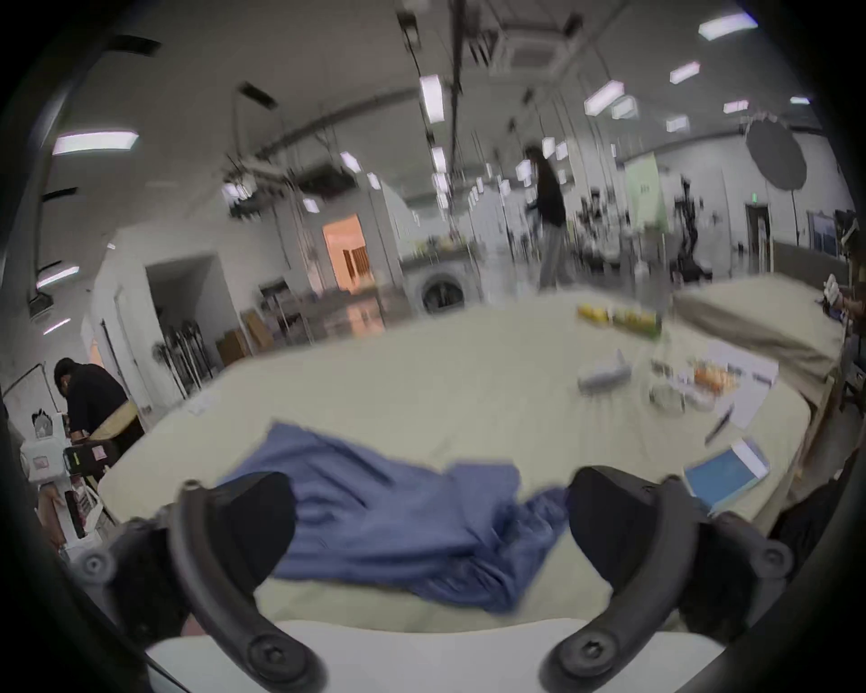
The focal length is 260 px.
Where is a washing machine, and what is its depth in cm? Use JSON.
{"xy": [443, 282], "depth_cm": 214.9}
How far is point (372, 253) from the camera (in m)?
6.611
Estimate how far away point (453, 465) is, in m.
0.350
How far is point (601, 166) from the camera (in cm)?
466.2
